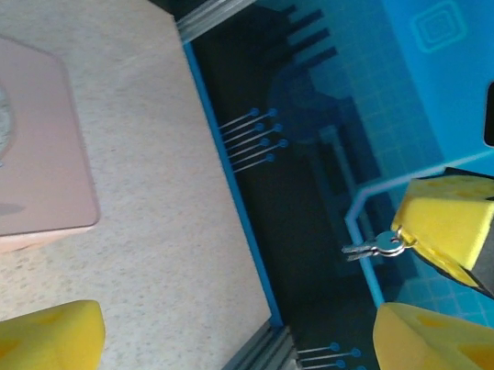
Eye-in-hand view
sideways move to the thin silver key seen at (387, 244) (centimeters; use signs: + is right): 7.7
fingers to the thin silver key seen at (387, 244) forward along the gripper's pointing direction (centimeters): 8.6
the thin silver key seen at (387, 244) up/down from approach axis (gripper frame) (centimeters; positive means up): -3.8
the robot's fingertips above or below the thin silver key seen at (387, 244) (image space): below
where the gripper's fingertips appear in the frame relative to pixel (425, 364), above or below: above
